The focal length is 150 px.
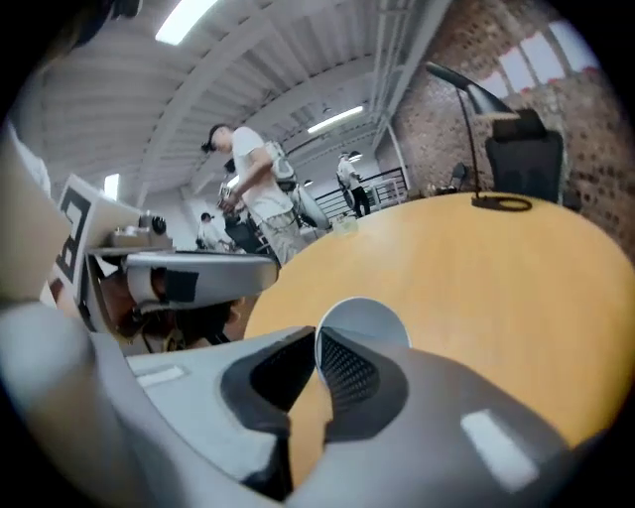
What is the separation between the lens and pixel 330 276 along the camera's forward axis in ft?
1.26

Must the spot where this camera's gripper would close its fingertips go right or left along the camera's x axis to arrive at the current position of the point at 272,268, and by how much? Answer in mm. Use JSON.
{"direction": "left", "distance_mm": 29}

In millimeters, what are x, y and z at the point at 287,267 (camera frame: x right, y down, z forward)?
(-125, 57, 579)

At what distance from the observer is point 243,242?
1.68 meters

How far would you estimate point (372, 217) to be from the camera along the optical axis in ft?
2.43

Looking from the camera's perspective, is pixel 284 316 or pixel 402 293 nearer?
pixel 402 293

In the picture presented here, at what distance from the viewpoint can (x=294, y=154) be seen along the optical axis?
14.179ft

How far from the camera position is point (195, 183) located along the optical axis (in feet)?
10.41

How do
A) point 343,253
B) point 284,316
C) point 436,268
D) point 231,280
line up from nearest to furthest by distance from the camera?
point 231,280 → point 436,268 → point 284,316 → point 343,253

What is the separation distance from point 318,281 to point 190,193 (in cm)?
514.0

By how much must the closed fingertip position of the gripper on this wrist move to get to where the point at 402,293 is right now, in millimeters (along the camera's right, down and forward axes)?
(148, 15, 123)

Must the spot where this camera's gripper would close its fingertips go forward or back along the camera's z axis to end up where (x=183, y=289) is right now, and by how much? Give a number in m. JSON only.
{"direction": "back", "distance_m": 0.037}

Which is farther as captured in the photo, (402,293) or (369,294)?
(369,294)

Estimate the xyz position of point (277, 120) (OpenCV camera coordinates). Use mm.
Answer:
(-765, -2437, 2165)

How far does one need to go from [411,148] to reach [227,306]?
4.42m

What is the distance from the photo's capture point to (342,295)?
0.965 ft

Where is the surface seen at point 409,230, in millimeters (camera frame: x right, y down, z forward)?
(286, -71, 430)

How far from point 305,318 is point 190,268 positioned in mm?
239

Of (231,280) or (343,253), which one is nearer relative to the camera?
(231,280)

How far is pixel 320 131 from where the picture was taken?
362.8 centimetres

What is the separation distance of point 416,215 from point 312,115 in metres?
4.14

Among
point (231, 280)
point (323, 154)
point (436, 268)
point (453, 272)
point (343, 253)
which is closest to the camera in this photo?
point (231, 280)

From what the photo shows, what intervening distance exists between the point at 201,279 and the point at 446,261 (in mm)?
357

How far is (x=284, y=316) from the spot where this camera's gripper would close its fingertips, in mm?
227

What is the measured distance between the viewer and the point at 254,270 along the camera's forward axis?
101mm

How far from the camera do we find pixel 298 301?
0.34 m

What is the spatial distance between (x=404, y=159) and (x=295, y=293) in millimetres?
4954
